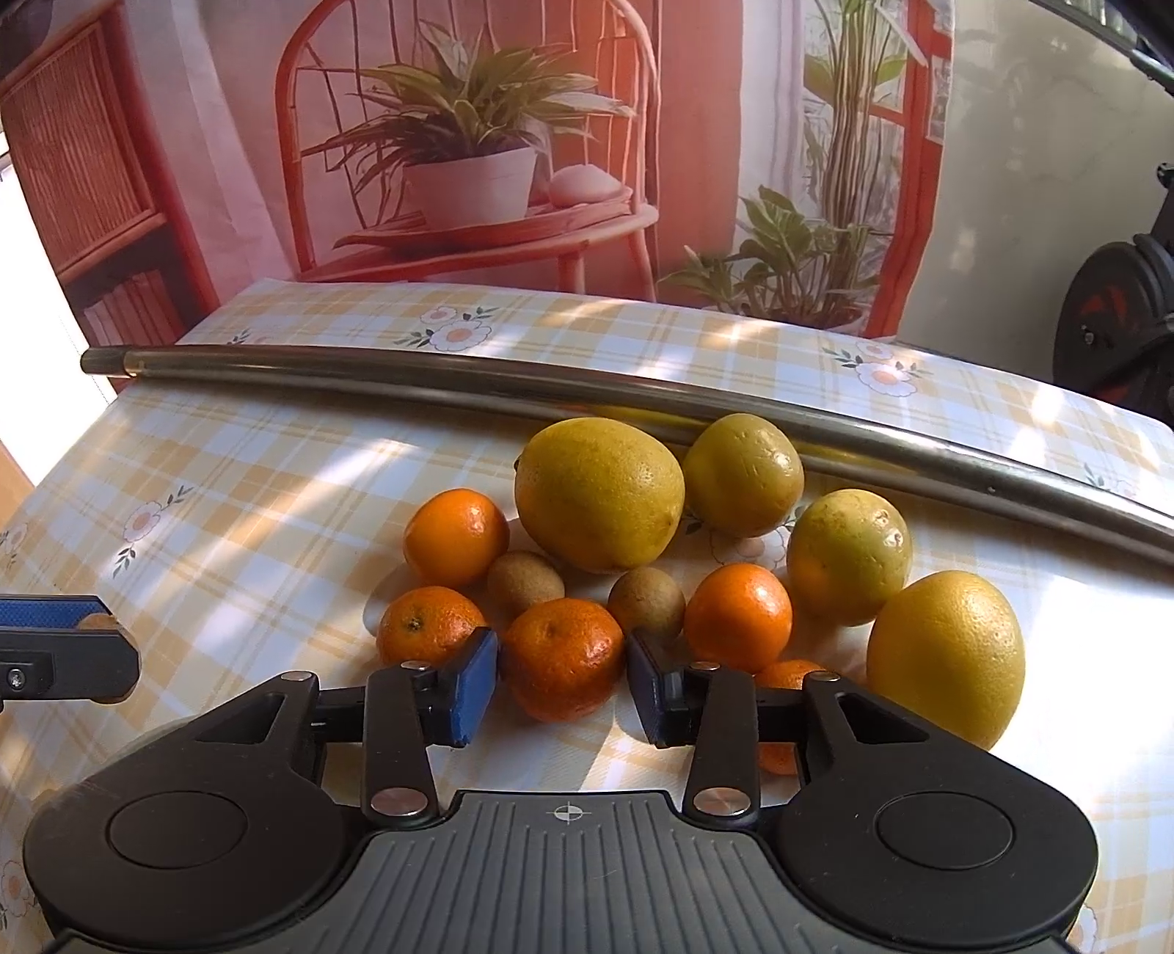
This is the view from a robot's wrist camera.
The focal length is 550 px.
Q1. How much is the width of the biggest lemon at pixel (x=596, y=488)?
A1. around 6.1 cm

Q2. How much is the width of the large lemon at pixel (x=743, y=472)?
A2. around 4.4 cm

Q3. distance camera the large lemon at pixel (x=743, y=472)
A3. around 19.1 cm

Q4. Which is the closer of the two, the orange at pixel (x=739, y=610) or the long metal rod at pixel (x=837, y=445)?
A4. the orange

